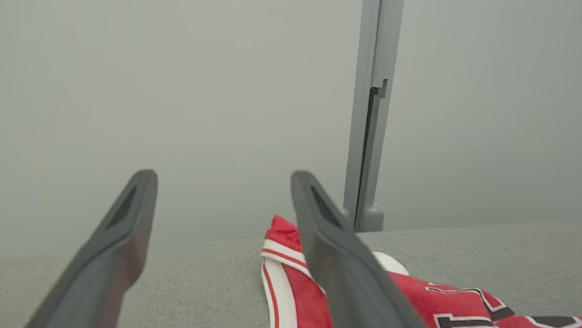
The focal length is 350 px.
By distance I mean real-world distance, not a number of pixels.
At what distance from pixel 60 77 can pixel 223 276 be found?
1.491ft

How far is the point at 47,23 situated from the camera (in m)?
0.501

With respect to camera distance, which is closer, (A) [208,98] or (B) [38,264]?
(B) [38,264]

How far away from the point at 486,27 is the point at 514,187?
0.338 m

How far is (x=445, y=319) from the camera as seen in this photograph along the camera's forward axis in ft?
0.809

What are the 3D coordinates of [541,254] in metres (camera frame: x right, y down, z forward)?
(0.269, 0.098, 0.417)

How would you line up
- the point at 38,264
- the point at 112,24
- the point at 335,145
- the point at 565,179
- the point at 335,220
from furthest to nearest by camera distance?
1. the point at 565,179
2. the point at 335,145
3. the point at 112,24
4. the point at 38,264
5. the point at 335,220

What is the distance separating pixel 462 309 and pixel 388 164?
48.8 cm

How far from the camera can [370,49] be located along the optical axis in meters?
0.632

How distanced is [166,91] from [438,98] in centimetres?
49.4

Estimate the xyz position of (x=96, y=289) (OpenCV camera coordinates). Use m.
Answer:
(-0.037, 0.024, 0.062)

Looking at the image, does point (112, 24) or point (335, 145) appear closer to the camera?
point (112, 24)

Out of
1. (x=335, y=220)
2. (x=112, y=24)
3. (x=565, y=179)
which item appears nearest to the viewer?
(x=335, y=220)

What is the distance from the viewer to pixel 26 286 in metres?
0.317

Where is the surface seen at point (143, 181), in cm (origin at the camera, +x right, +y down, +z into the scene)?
(-4.0, 0.5, 9.0)

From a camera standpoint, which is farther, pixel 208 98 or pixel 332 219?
pixel 208 98

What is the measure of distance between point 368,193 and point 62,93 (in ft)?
1.982

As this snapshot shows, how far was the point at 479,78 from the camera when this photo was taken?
684mm

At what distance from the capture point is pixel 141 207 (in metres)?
0.082

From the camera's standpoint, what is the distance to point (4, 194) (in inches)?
22.91

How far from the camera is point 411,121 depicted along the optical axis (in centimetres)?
69.2

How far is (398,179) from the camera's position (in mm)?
735

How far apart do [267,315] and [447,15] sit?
22.78 inches
